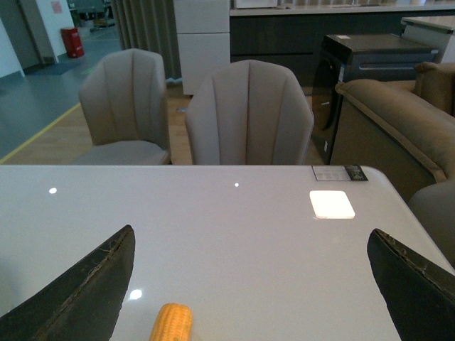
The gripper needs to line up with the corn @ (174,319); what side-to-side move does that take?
Best guess: 0.078 metres left.
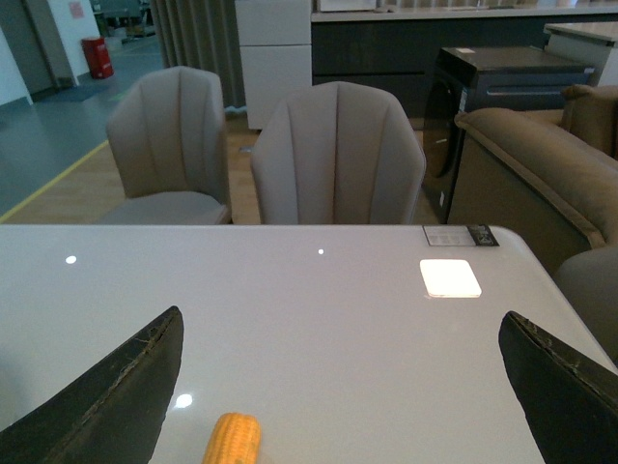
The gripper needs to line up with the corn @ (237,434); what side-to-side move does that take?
Best guess: 0.079 metres left.
